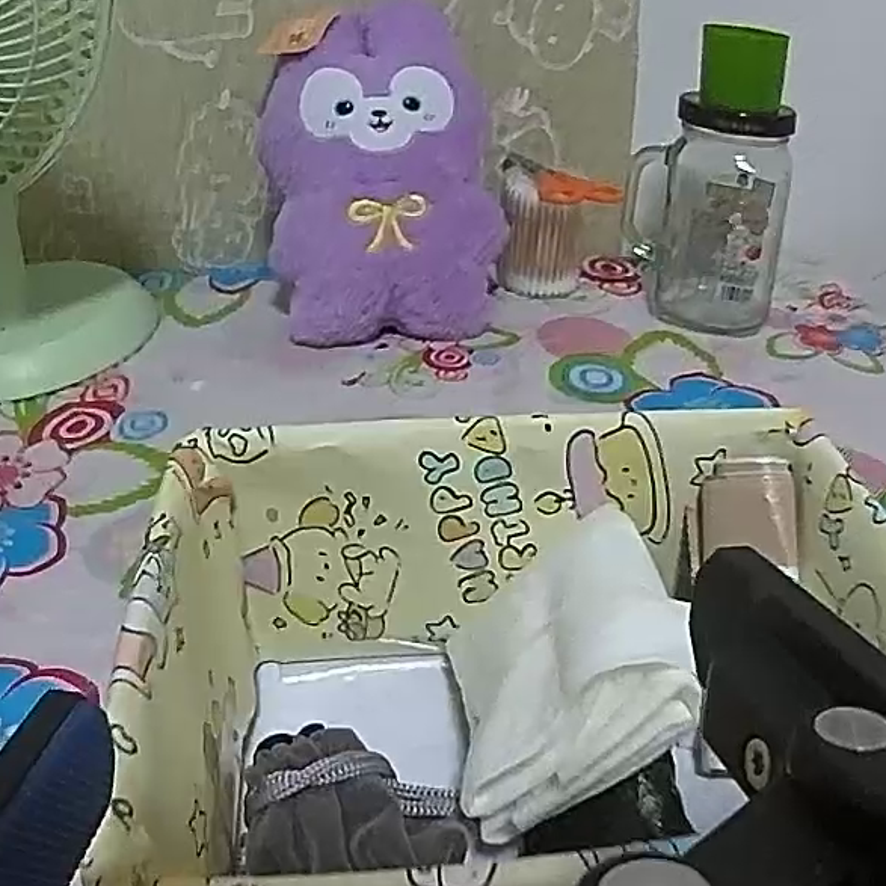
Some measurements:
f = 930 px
Q1. If this photo were mirrored left-to-right, would the flat white pack then appear to the left of the green lid?
A1. No

Q2. Suppose something hits the green lid on the side opposite the flat white pack. Does the green lid move right or left in the image?
A2. Left

Q3. If the white cloth located at (x=580, y=675) were pushed directly away from the centre of the photo, which way would it move in the image, left or right?
A3. Right

Q4. Does the flat white pack fail to be farther from the lens than the purple plush toy?
A4. Yes

Q5. Compared with the flat white pack, does the purple plush toy need the focus ring turned more toward infinity?
A5. Yes

